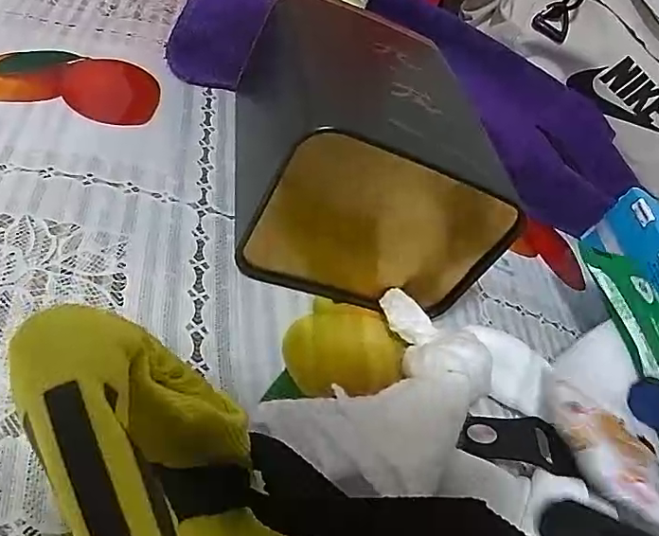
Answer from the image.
spatial distance the spot at pixel (613, 215) to the yellow pouch seen at (159, 529) (inches)	13
distance camera to the spot at pixel (591, 43) (inches)	19
depth to the spot at pixel (470, 49) (inches)	18
distant one of the yellow pouch seen at (159, 529), the spot at pixel (370, 115)	spot at pixel (370, 115)
